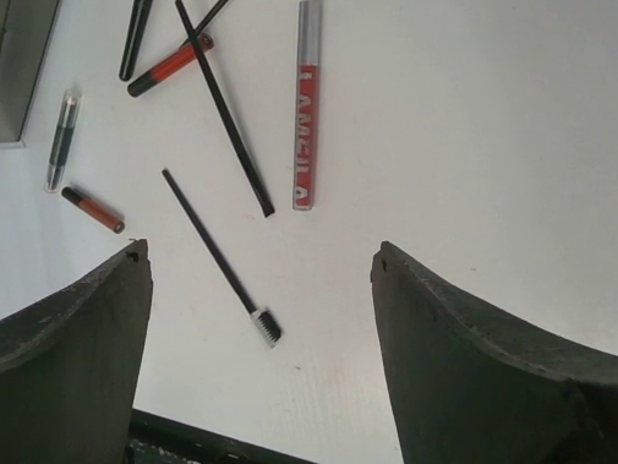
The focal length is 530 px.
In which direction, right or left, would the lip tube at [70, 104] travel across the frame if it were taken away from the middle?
left
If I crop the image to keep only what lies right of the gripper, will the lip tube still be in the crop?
no
